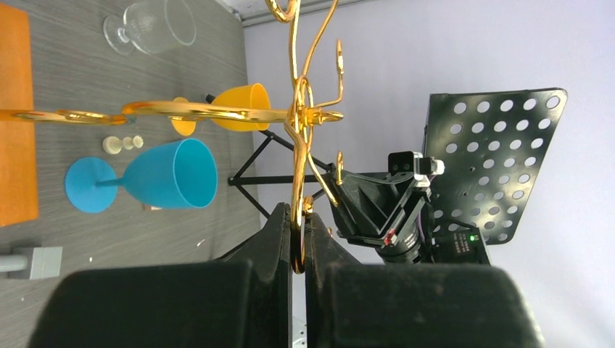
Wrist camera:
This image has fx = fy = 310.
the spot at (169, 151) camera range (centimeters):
34.5
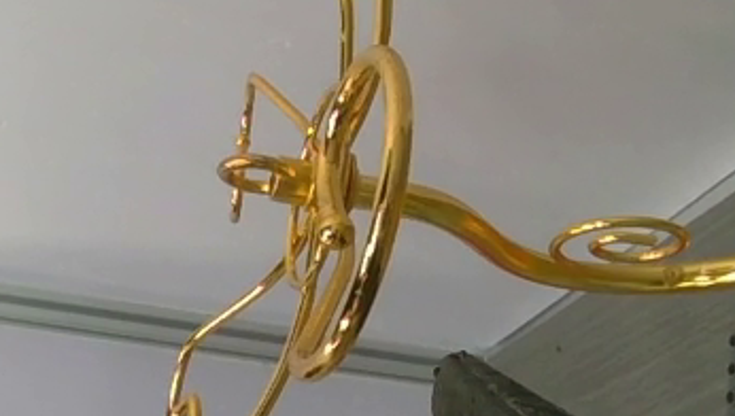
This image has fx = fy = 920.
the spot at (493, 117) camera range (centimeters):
57.8
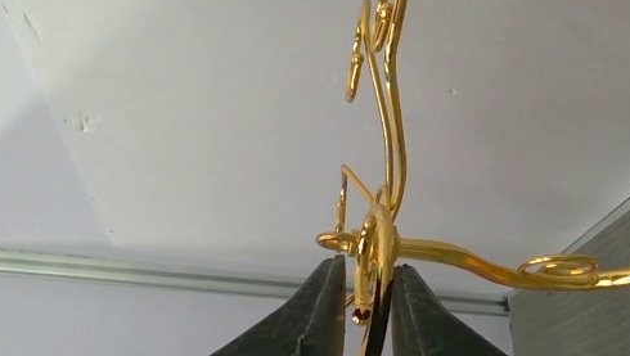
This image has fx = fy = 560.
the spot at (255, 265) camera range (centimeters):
82.5
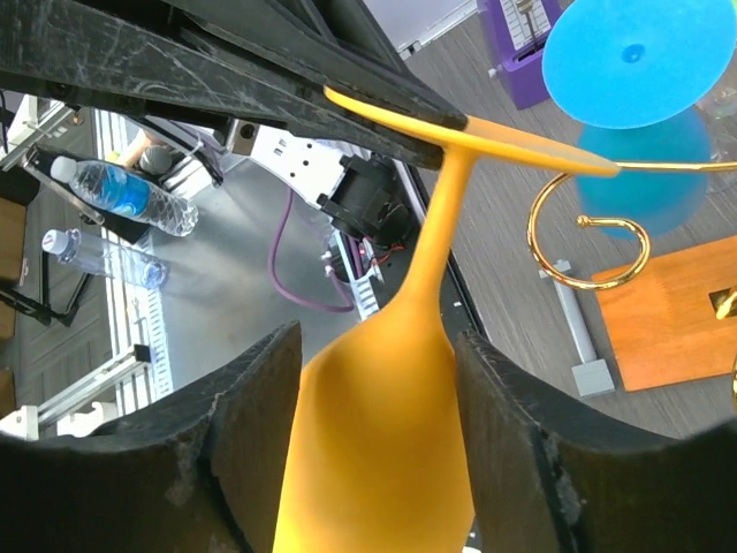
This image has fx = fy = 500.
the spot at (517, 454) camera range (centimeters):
7.3
